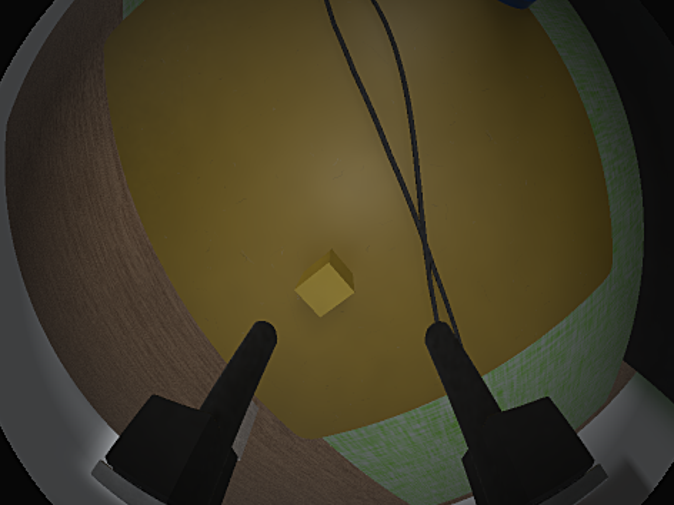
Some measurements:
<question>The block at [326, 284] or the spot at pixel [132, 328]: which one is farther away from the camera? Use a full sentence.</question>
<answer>Comparing the spot at pixel [132, 328] and the block at [326, 284], the more distant object is the spot at pixel [132, 328].</answer>
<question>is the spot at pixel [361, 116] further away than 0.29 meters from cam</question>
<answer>no</answer>
